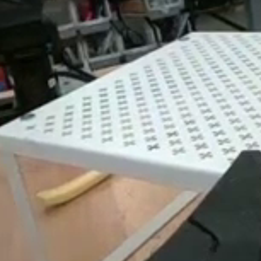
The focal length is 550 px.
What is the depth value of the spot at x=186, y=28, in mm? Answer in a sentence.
The camera is separated from the spot at x=186, y=28 by 2386 mm.
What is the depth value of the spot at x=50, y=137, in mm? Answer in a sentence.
The camera is separated from the spot at x=50, y=137 by 323 mm.
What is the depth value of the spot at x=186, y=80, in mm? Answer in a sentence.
The camera is separated from the spot at x=186, y=80 by 368 mm.
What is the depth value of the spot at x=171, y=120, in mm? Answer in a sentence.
The camera is separated from the spot at x=171, y=120 by 308 mm.
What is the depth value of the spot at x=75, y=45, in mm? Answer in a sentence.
The camera is separated from the spot at x=75, y=45 by 2330 mm.
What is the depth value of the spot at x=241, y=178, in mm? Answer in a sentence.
The camera is separated from the spot at x=241, y=178 by 89 mm.
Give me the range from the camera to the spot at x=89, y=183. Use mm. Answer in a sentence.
The depth at the spot at x=89, y=183 is 557 mm.
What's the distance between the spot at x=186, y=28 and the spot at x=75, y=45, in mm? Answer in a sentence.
The actual distance between the spot at x=186, y=28 and the spot at x=75, y=45 is close to 484 mm.
